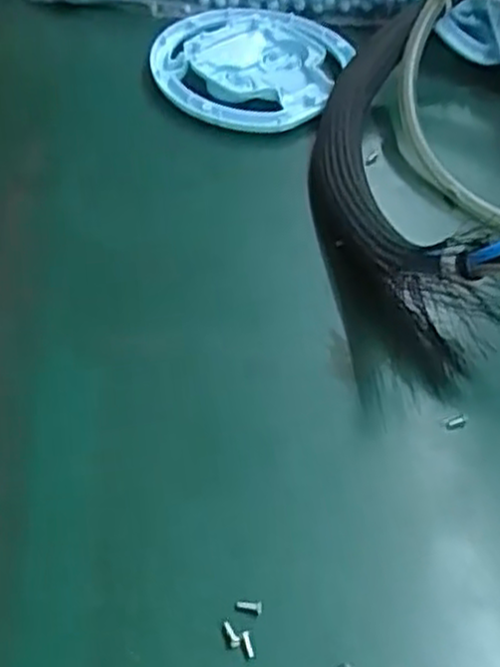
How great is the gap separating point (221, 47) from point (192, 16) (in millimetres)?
40

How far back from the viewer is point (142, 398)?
0.892ft

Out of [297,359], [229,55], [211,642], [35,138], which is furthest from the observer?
[229,55]

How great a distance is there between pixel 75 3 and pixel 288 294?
25.7cm

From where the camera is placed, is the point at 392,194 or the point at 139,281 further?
the point at 392,194

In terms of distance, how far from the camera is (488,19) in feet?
1.33

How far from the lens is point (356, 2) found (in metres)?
0.45

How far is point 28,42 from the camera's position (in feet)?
1.32

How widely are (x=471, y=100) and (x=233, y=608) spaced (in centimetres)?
30.1

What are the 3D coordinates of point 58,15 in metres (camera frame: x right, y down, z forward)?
(-0.111, -0.184, 0.431)

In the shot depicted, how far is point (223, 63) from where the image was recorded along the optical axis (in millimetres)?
403

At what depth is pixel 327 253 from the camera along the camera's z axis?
0.32 metres

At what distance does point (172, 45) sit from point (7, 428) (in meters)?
0.24

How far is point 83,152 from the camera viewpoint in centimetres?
34.9

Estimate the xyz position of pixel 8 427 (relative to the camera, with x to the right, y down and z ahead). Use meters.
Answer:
(-0.082, 0.032, 0.256)

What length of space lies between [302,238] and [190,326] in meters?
0.06

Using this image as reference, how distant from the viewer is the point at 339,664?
0.685 feet

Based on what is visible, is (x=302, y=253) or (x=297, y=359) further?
(x=302, y=253)

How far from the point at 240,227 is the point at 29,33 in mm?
186

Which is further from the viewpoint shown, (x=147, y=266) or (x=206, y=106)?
(x=206, y=106)

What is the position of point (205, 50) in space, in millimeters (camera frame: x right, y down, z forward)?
(-24, -152, 404)

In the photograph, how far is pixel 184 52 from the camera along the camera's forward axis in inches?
15.53

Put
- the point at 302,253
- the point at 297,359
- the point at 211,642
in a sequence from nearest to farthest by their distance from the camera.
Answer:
the point at 211,642, the point at 297,359, the point at 302,253
